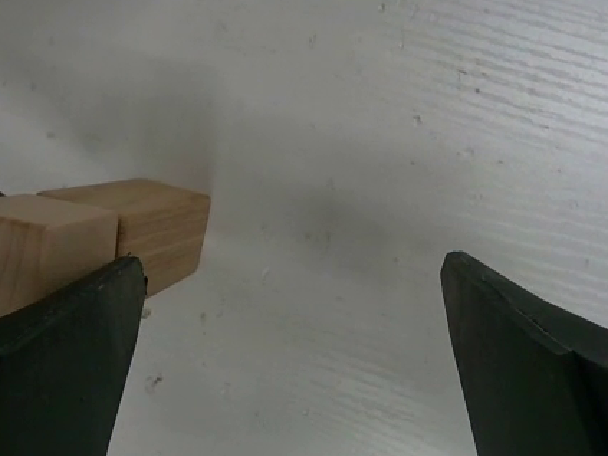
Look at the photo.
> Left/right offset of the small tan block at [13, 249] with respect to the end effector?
61 mm to the left.
